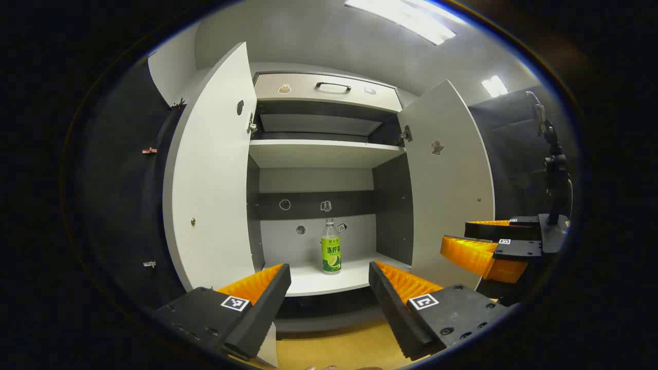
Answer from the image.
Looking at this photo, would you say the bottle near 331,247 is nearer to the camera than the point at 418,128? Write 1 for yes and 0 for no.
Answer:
0
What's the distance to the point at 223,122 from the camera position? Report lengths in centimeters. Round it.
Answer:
21 centimeters.
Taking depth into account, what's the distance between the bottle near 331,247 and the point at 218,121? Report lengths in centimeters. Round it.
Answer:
48 centimeters.
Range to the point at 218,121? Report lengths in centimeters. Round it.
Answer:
19 centimeters.
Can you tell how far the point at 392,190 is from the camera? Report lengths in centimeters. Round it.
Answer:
59 centimeters.
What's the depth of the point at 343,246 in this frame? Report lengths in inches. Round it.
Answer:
26 inches.
